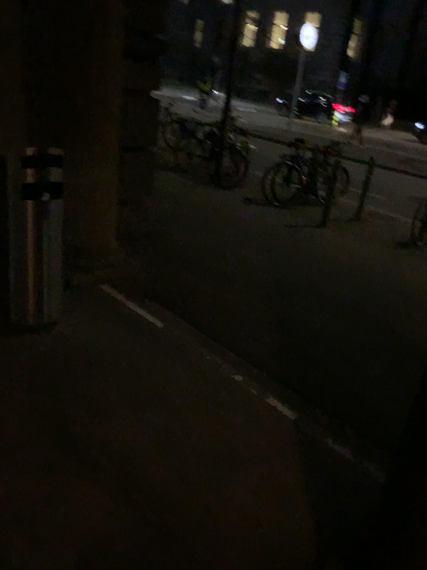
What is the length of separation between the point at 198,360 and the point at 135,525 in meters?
1.15

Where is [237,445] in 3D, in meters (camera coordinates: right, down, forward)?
(0.11, 0.75, 2.13)

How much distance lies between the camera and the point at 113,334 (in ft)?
9.47

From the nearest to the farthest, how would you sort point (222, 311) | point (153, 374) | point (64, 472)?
point (64, 472)
point (153, 374)
point (222, 311)

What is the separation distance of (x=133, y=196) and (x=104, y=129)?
1754mm

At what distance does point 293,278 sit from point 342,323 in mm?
905

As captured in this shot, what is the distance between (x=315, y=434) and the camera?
7.45ft

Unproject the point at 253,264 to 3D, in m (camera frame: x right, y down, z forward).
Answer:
(0.42, -0.14, 4.84)

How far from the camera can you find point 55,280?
8.77 feet

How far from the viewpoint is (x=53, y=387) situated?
2318mm

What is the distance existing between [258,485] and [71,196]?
237 centimetres

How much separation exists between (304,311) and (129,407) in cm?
213

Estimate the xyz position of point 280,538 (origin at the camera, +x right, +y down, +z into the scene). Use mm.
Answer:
(246, 945, 1712)

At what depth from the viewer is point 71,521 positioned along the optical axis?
1.65m

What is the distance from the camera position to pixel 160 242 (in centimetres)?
499

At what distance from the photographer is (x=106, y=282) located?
3533 millimetres

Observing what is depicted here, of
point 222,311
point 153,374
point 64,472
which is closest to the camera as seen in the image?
point 64,472

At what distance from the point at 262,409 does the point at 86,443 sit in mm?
880

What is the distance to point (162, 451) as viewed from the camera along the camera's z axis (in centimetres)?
202

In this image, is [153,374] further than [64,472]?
Yes

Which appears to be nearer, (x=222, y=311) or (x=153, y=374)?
(x=153, y=374)

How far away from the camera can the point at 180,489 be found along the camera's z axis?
1843 mm
